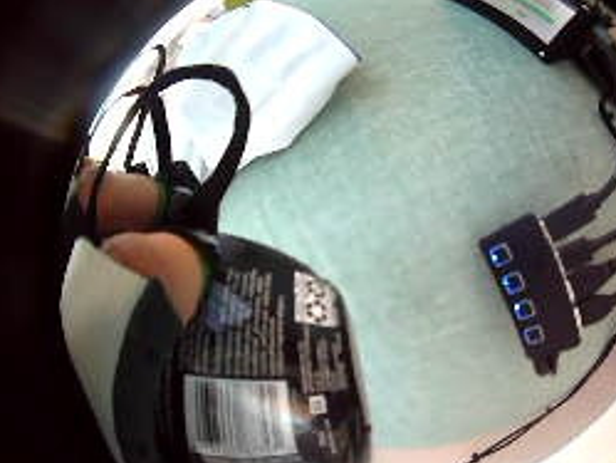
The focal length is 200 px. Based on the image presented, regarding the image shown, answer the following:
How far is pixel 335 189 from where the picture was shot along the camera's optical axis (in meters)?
0.142

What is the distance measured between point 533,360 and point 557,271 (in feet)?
0.204

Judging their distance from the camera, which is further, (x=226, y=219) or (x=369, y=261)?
(x=226, y=219)

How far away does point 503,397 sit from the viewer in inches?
3.10

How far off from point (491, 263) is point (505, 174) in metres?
0.062

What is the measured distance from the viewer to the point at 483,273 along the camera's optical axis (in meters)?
0.094

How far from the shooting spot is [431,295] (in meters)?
0.114

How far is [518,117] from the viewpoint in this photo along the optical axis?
7.0cm

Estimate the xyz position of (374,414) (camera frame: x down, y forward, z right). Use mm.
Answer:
(200, 152, 54)

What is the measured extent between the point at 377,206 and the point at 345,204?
0.89 inches

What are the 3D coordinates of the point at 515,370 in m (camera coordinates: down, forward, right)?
(0.119, 0.075, 0.166)

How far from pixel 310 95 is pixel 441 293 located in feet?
0.545

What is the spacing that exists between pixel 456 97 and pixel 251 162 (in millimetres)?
174

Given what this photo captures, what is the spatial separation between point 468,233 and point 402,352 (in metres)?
0.107

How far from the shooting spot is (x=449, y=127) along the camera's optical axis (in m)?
0.099

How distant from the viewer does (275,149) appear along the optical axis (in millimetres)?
162

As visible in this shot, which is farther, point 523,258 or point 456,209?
point 456,209

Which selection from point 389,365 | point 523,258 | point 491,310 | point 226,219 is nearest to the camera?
point 523,258

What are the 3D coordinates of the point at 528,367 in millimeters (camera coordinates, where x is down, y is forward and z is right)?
(118, 68, 178)

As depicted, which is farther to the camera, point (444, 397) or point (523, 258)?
point (444, 397)

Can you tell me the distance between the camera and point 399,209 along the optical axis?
0.120 metres

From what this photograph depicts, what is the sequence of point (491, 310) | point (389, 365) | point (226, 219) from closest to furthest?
point (491, 310)
point (389, 365)
point (226, 219)

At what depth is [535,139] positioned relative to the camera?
65 mm
